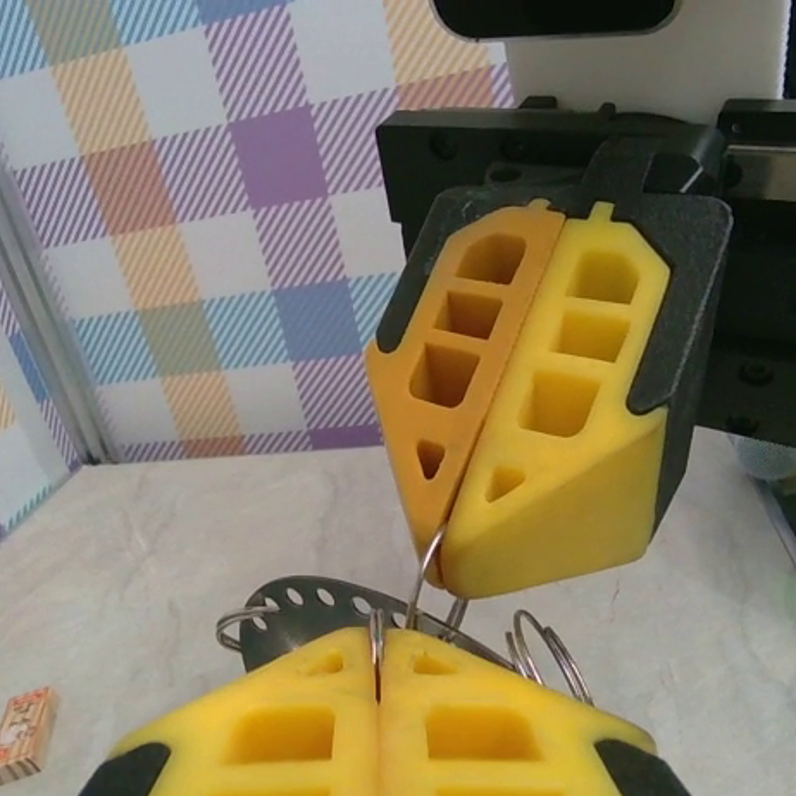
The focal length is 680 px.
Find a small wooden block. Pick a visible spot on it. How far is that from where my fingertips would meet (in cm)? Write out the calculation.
Where the fingertips would meet: pixel (378, 671), depth ≈ 9.3 cm
Small wooden block: pixel (24, 736), depth ≈ 42.6 cm
Ahead = object depth − fingertip depth = 42.6 − 9.3 = 33.3 cm
Right of the fingertips ≈ -22.2 cm
Down from the fingertips ≈ 16.9 cm
Total distance = √(ahead² + right² + down²) = √(33.3² + (-22.2)² + 16.9²) = 43.4 cm
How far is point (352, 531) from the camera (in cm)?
58.8
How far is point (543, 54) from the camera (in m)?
0.137
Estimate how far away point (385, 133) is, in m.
0.149
